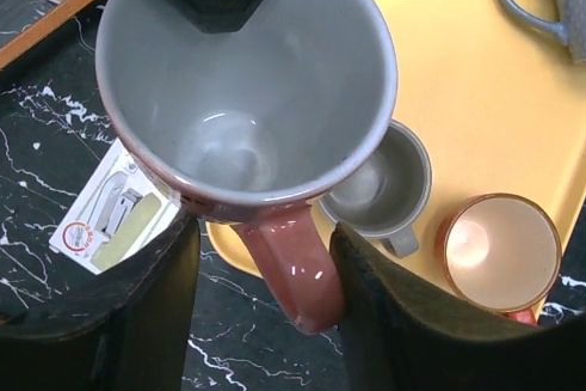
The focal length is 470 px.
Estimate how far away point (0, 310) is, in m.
0.31
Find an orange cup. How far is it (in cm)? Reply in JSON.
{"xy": [498, 246], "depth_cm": 28.5}
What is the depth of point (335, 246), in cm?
13.0
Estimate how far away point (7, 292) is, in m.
0.31
